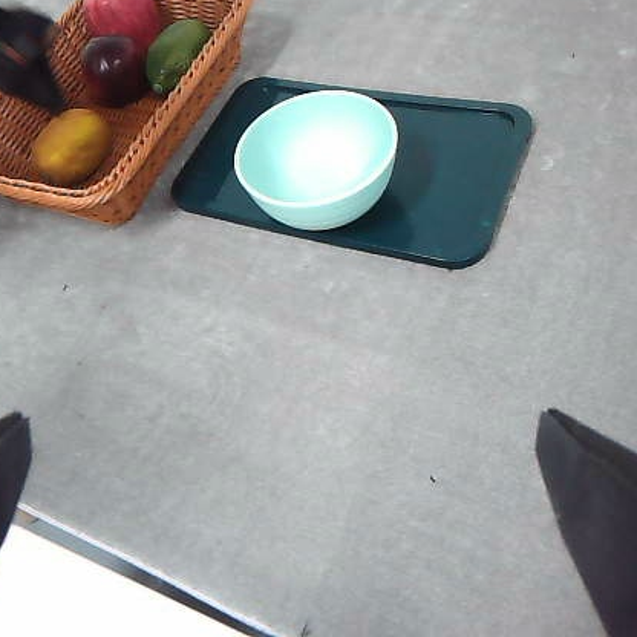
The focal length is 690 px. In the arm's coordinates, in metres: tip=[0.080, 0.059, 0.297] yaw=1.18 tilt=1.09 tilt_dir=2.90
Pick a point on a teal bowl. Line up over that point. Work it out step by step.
Teal bowl: at (313, 161)
Going straight down, the gripper lands: below the image
Gap right in the image ≈ -0.049 m
Gap up in the image ≈ 0.365 m
Image right, in the arm's axes = (cos(yaw), sin(yaw)) = (cos(1.18), sin(1.18)) = (0.381, 0.925)
Image up, in the arm's axes = (-sin(yaw), cos(yaw)) = (-0.925, 0.381)
Move = gap right · image right + gap up · image up = -0.049 · (0.381, 0.925) + 0.365 · (-0.925, 0.381) = (-0.356, 0.094) m
Target = tip + move = (0.080, 0.059) + (-0.356, 0.094) = (-0.276, 0.153) m
Distance to move = √((-0.356)² + 0.094²) = 0.368 m
Lined up already (within 0.02 m)? 0.368 ≥ 0.02, so no
